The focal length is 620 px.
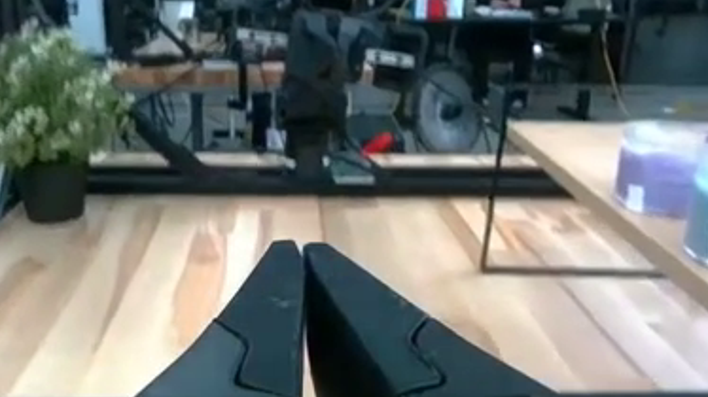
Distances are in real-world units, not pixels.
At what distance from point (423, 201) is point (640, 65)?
4.405 m

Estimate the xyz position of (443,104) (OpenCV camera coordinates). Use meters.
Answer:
(0.498, -0.540, 3.651)

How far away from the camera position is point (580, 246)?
2.255 feet

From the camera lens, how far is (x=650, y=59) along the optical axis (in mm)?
4648

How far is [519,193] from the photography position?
828 mm

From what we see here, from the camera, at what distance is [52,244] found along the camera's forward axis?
0.615 meters

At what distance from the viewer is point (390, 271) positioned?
609 mm

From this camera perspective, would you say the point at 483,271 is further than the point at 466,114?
No

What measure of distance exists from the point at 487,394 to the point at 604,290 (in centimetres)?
58.0

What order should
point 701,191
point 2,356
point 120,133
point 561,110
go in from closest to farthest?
point 701,191
point 2,356
point 120,133
point 561,110

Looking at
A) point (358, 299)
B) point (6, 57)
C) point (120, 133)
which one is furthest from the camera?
point (120, 133)

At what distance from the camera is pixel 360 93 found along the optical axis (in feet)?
1.992

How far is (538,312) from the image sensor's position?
1.823ft

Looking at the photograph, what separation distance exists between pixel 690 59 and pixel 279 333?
524.9 cm

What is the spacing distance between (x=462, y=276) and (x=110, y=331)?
0.325 meters

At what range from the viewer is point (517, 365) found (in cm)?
48.2

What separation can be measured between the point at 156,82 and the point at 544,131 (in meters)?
1.420

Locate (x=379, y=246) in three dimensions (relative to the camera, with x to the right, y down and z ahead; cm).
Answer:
(2.4, 5.0, 66.4)

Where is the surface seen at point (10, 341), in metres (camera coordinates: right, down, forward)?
(-0.268, 0.113, 0.452)

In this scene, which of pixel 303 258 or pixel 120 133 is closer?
pixel 303 258

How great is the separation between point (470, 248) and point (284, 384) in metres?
0.623

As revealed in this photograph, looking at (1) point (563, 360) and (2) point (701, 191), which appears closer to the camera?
(2) point (701, 191)

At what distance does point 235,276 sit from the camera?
0.580 meters
